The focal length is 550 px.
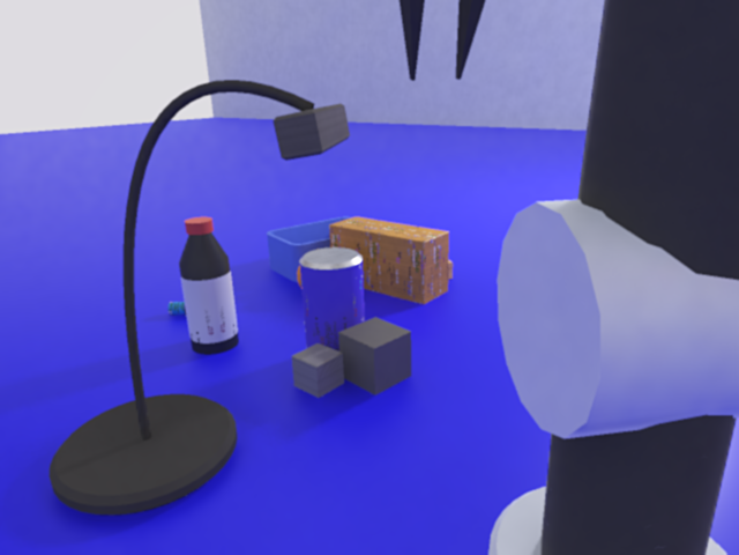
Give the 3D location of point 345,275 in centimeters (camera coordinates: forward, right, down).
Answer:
(55.5, -2.4, -0.2)

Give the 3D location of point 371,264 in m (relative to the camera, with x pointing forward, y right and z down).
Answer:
(0.799, 0.003, -0.019)

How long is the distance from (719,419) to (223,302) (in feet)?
1.656

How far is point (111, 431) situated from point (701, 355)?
0.447m

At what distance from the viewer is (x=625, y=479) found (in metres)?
0.247

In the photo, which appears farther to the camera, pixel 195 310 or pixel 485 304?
pixel 485 304

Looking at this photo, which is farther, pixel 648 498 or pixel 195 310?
pixel 195 310

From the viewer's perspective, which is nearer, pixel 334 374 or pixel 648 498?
pixel 648 498

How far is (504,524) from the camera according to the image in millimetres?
337

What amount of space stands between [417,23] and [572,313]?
432mm

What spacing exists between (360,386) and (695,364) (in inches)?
15.13

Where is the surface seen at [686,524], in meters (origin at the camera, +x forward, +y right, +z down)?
(0.250, 0.145, 0.112)

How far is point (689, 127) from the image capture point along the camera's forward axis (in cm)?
19.0

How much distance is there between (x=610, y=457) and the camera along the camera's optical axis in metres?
0.248

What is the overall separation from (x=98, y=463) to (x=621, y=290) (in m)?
0.407

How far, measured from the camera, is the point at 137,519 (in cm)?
39.7

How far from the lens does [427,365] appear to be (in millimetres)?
597

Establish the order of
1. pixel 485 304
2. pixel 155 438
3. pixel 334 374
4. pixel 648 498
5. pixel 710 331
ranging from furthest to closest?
pixel 485 304, pixel 334 374, pixel 155 438, pixel 648 498, pixel 710 331

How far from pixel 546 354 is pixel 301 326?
489 millimetres

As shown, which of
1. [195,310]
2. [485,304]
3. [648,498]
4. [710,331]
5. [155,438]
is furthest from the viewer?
[485,304]

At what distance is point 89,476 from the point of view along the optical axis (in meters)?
0.416

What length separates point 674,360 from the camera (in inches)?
8.01

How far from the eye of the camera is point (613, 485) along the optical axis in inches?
9.88
